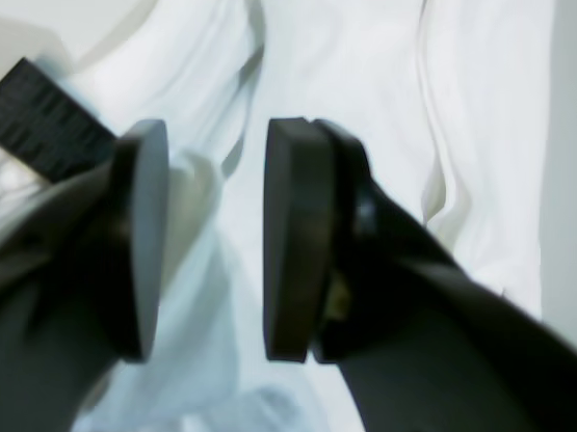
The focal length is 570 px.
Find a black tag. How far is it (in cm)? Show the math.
Position in the image: (31, 117)
Edge pixels: (19, 159), (71, 99)
Size in the image = √((71 − 19)² + (159 − 99)²) = 79 px
Physical size ≈ 2.0 cm
Distance = focal length × physical size / size in the image = 570 × 2.0 / 79 = 14.4 cm
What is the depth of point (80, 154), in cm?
15.0
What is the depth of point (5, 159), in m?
0.143
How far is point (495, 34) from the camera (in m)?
0.255
